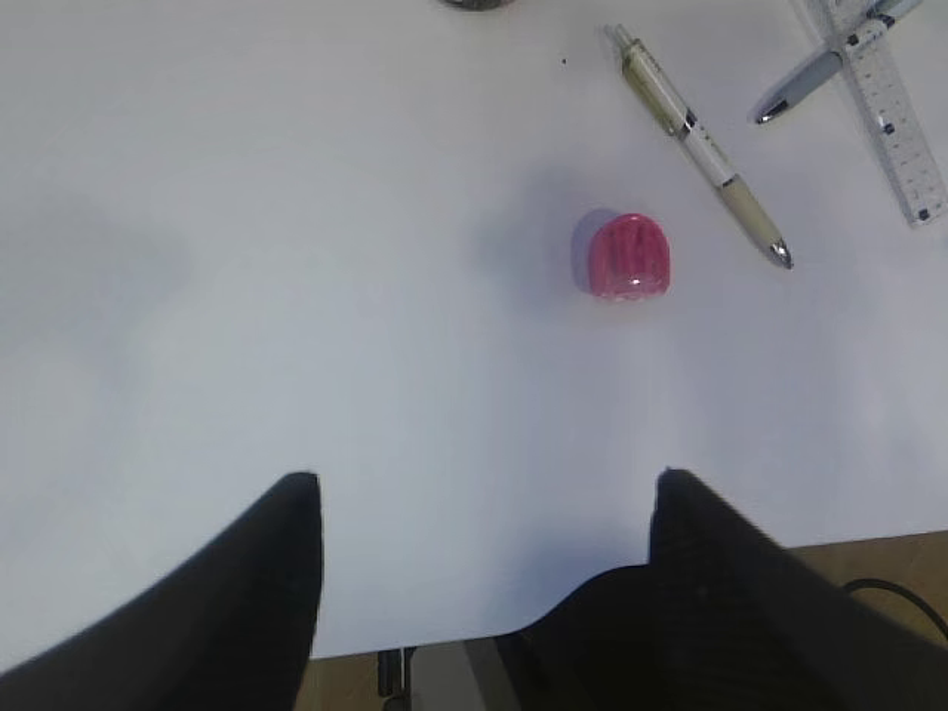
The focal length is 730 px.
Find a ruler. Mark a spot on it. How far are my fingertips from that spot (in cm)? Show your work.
Where the fingertips would meet: at (488, 523), depth ≈ 12.0 cm
Ruler: at (883, 102), depth ≈ 38.7 cm
Forward = object depth - fingertip depth = 38.7 - 12.0 = 26.7 cm
Right of the fingertips ≈ 21.3 cm
Down from the fingertips ≈ -15.2 cm
Distance = √(forward² + right² + down²) = √(26.7² + 21.3² + (-15.2)²) = 37.4 cm
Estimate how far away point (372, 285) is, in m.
0.343
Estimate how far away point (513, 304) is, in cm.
35.3
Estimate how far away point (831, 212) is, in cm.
38.4
